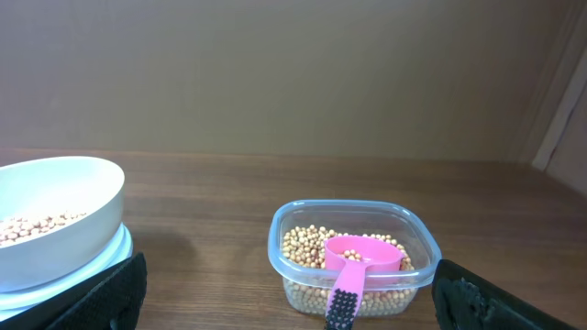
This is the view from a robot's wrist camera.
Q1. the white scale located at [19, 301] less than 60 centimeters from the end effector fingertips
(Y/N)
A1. Y

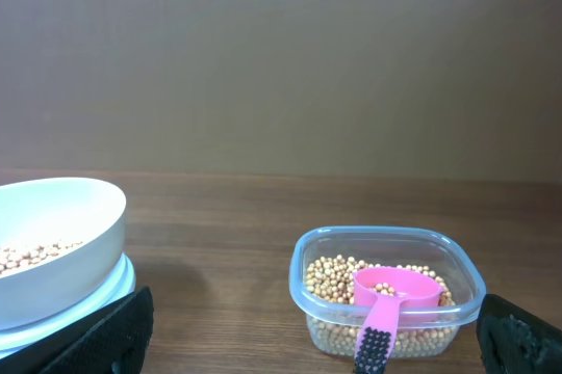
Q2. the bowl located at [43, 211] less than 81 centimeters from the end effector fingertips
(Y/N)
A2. Y

